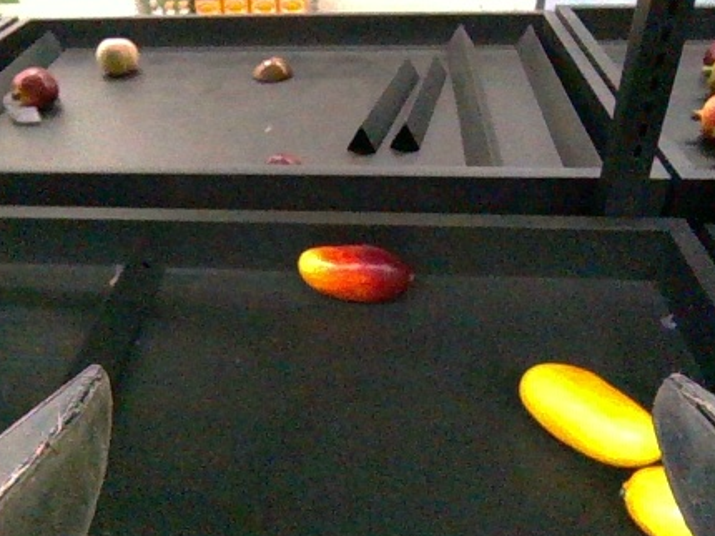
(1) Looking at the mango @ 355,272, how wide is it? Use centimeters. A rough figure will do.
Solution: approx. 6 centimeters
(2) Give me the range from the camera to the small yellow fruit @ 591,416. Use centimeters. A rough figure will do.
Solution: approx. 56 centimeters
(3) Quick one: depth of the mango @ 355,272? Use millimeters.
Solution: approx. 754 millimeters
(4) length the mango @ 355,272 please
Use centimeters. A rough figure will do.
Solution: approx. 13 centimeters
